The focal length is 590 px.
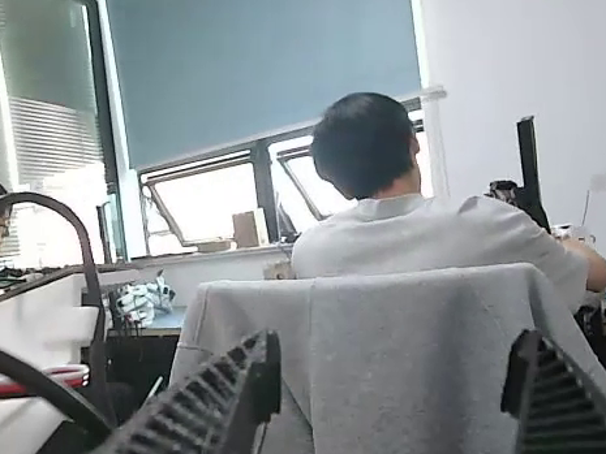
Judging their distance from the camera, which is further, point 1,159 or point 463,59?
point 1,159

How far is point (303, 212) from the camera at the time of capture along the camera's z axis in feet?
7.815

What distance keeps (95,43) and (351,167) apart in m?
2.654

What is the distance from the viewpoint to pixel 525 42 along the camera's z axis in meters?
1.821

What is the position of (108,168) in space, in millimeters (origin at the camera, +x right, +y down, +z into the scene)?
(-990, -298, 3067)

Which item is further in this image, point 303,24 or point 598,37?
point 303,24

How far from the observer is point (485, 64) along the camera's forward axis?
189.9 cm

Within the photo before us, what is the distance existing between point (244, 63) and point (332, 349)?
2.149 meters

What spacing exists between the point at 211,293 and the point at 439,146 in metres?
1.497

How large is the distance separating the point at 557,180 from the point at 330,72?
95.7cm

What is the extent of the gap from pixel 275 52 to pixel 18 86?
1.284 meters

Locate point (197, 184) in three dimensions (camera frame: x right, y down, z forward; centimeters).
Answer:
(-48.5, -19.7, 273.6)

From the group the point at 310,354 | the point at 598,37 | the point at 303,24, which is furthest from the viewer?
the point at 303,24

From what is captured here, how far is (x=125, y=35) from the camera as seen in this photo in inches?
118.18

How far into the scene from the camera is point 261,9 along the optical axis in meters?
2.481

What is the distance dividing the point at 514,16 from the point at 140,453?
6.582 feet

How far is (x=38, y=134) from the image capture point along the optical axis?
9.436 ft

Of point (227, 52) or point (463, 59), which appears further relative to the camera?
point (227, 52)

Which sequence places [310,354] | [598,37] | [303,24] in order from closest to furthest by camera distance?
[310,354] < [598,37] < [303,24]

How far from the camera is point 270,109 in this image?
2.465 metres

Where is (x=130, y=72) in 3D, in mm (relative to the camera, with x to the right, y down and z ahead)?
(-848, -766, 2980)

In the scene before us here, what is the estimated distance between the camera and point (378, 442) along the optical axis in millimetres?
555

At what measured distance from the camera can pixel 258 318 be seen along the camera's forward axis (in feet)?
2.040
